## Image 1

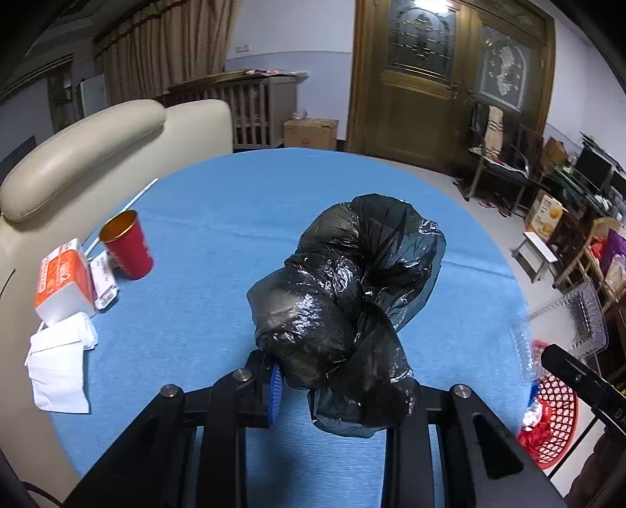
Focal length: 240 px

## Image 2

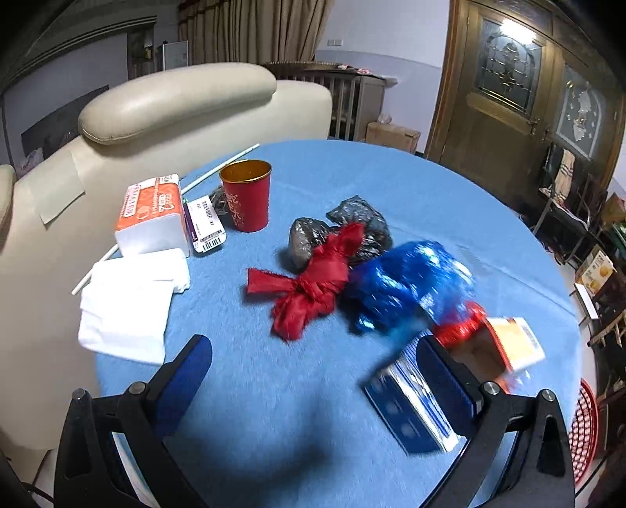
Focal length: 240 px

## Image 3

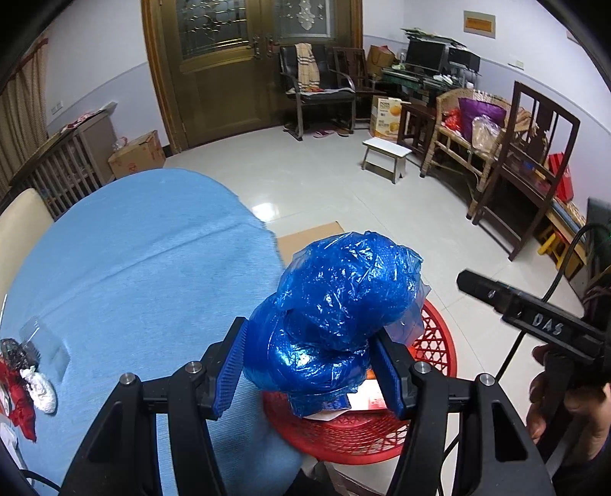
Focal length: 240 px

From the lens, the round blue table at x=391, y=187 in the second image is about 17.0 in away.
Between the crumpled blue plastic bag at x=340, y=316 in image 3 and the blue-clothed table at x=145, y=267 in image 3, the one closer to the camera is the crumpled blue plastic bag.
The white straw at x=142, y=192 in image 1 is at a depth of 19.2 in.
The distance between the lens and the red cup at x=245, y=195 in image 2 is 11.1 in.
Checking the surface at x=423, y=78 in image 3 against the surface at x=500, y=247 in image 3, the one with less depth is the surface at x=500, y=247 in image 3.
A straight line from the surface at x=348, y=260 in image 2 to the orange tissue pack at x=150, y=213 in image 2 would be 9.6 in long.
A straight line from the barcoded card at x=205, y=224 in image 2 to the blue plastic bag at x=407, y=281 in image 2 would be 10.1 in long.
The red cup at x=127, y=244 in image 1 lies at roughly 10.0 in from the camera.
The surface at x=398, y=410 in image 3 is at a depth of 2.4 in.
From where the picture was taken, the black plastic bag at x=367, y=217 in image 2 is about 10.5 in away.
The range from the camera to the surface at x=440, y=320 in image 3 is 10.1 in.
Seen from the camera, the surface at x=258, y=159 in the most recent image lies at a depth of 70.9 in.
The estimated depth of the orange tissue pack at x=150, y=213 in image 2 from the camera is 9.6 in.
